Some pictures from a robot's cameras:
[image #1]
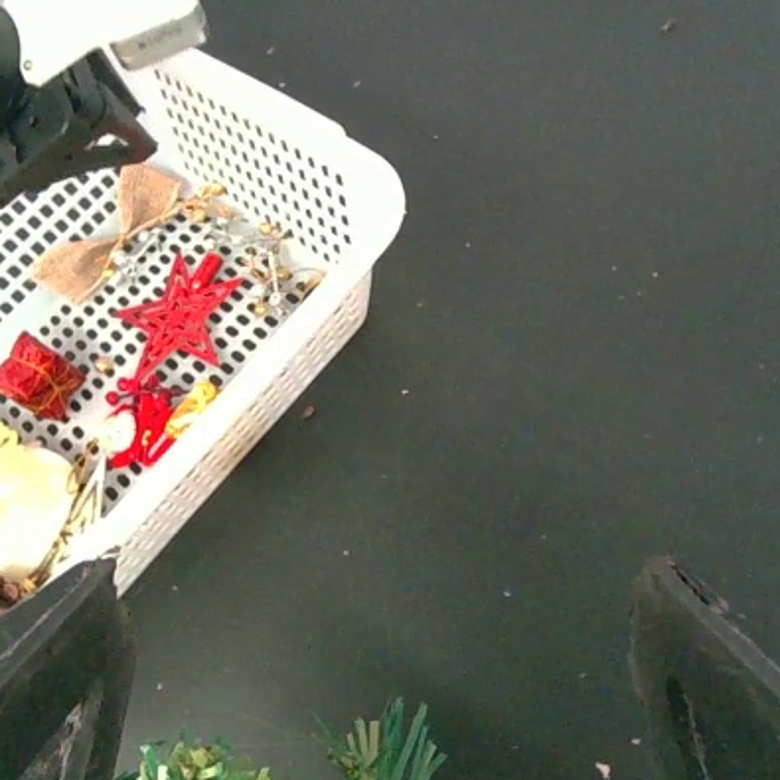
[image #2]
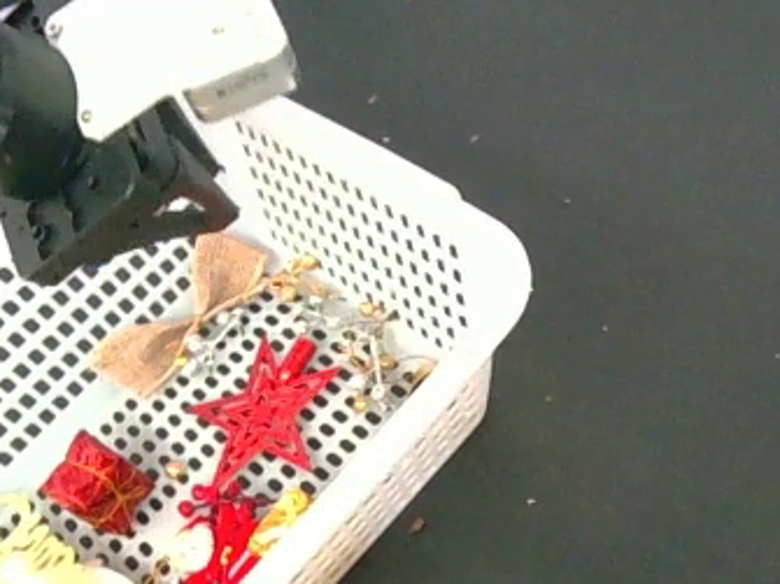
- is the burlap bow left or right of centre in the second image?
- left
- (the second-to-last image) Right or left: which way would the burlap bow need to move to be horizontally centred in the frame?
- right
